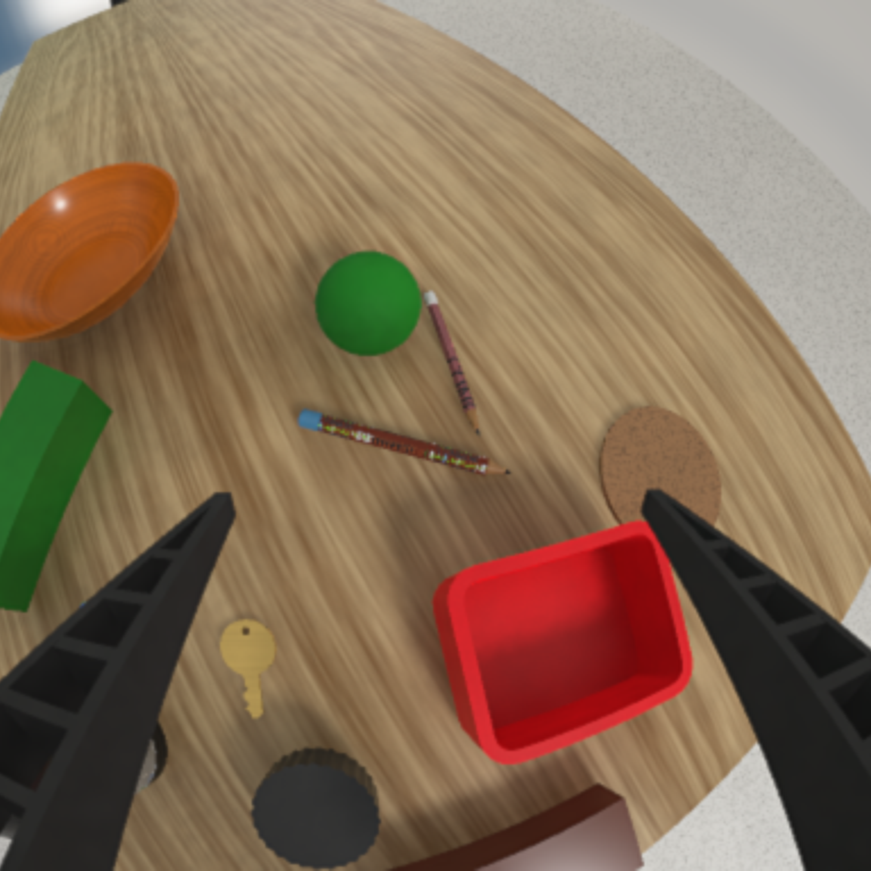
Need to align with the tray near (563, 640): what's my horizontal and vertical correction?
right by 6.9 centimetres, down by 11.7 centimetres
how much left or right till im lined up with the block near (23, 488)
left by 19.8 centimetres
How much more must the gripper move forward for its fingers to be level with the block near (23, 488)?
5.3 centimetres
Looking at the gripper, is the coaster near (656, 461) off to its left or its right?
right
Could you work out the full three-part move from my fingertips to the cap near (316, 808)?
left by 4.6 centimetres, down by 13.9 centimetres, back by 2.8 centimetres
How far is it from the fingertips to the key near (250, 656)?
14.2 centimetres
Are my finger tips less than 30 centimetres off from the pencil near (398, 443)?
yes
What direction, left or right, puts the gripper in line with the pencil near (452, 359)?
right
